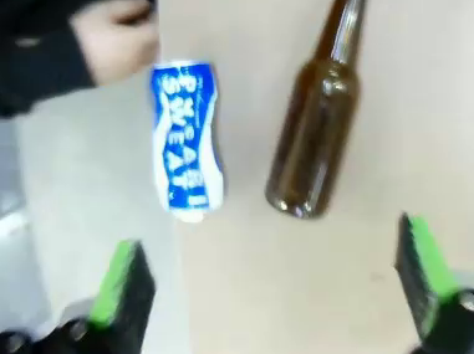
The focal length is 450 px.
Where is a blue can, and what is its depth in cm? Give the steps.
Location: (189, 178)
Opposite edges: (180, 61), (191, 221)
Apparent size = sqrt((191 - 180)^2 + (221 - 61)^2) = 160 px
Actual size: about 13.5 cm
Distance from the camera = focal length * actual size / apparent size = 450 * 13.5 / 160 = 38.0 cm
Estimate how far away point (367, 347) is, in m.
0.380
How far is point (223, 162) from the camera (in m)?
0.407
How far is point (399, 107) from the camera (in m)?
0.362
